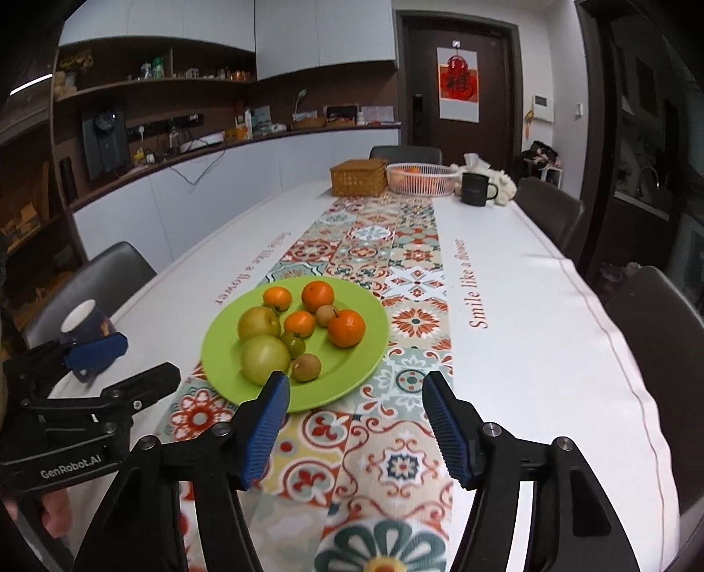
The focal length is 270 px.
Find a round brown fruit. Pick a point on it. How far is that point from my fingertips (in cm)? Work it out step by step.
Where the fingertips would meet: at (358, 377), depth ≈ 12.9 cm
Round brown fruit: at (306, 368), depth ≈ 24.6 cm
Ahead = object depth - fingertip depth = 24.6 - 12.9 = 11.7 cm
Right of the fingertips ≈ -4.7 cm
Down from the fingertips ≈ 2.5 cm
Straight-line distance = sqrt(ahead^2 + right^2 + down^2) = sqrt(11.7^2 + (-4.7)^2 + 2.5^2) = 12.9 cm
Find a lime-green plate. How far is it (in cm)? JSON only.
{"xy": [346, 368], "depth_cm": 25.7}
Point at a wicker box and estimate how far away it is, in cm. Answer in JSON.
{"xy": [355, 177], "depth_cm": 77.6}
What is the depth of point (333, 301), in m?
0.335
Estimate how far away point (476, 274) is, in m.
0.411
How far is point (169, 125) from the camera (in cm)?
107.8
